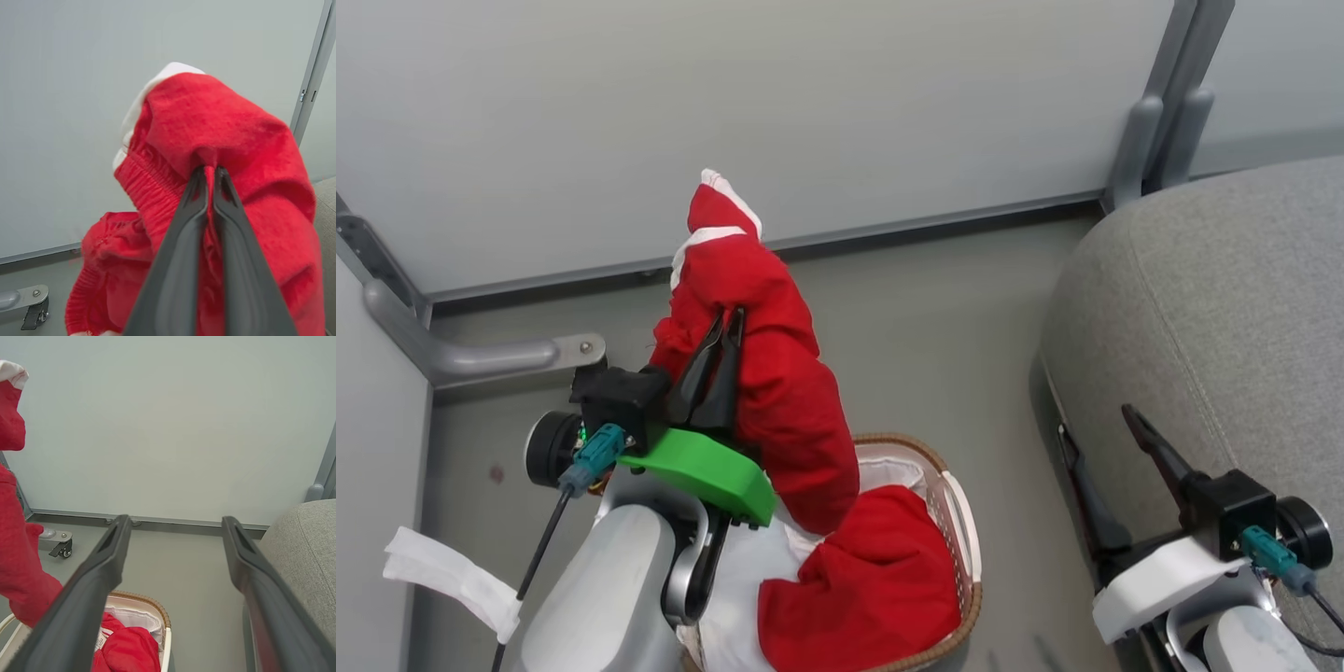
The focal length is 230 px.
In this photo, does point 55,40 lie less than 200 mm from the point the shot was taken from?
Answer: Nope.
Now determine: point 205,57 or point 6,272, which is farther from the camera?
Answer: point 6,272
What is the Euclidean distance between point 205,57 and point 38,288? Use mm. Just the number.
Answer: 642
Given point 333,31 and point 46,54, return the one closer to the camera.
Answer: point 46,54
Depth to point 55,72, please. Use mm. Just the number.
Answer: 444
